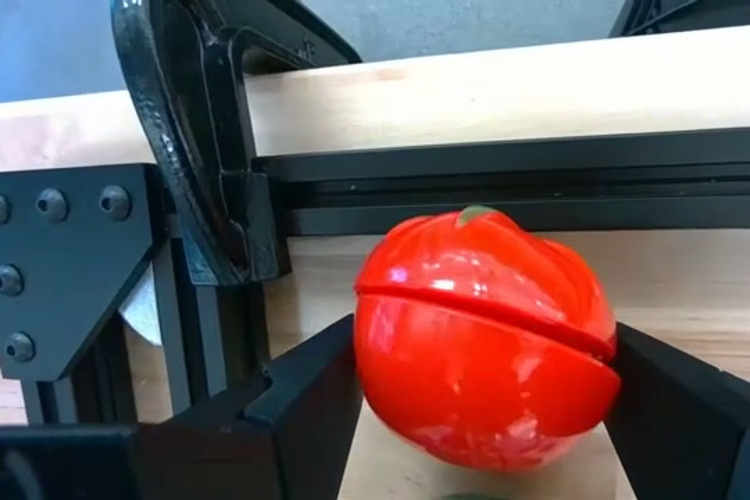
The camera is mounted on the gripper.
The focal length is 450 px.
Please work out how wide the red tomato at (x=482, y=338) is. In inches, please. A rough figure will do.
2 in
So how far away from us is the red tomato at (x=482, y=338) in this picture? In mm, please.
75 mm
